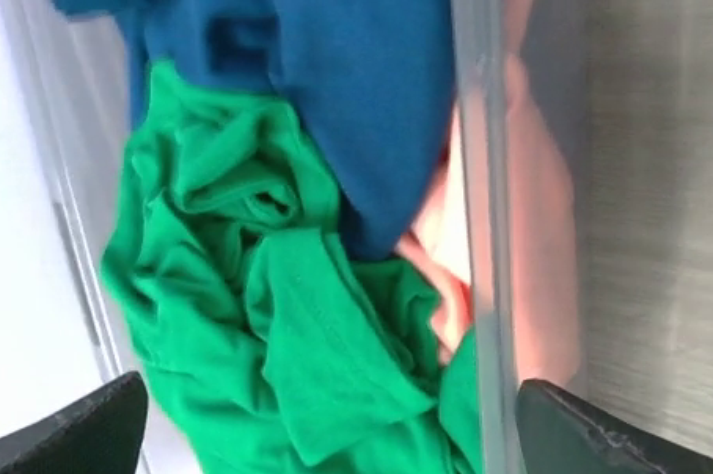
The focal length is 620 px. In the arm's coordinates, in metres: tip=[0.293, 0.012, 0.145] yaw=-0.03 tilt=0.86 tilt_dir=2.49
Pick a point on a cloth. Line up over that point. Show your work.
Cloth: pixel (289, 353)
Where the gripper would land: (523, 288)
Offset right in the picture ≈ -0.059 m
Offset up in the picture ≈ -0.026 m
Picture right, in the arm's axes = (cos(yaw), sin(yaw)) = (cos(-0.03), sin(-0.03)) = (1.000, -0.030)
Picture up, in the arm's axes = (-sin(yaw), cos(yaw)) = (0.030, 1.000)
Move = offset right × picture right + offset up × picture up = -0.059 × (1.000, -0.030) + (-0.026) × (0.030, 1.000) = (-0.060, -0.024) m
Goal = tip + move = (0.293, 0.012) + (-0.060, -0.024) = (0.233, -0.012) m
Distance to move = √((-0.060)² + (-0.024)²) = 0.065 m
Lined up to begin with (within 0.02 m)? 0.065 ≥ 0.02, so no
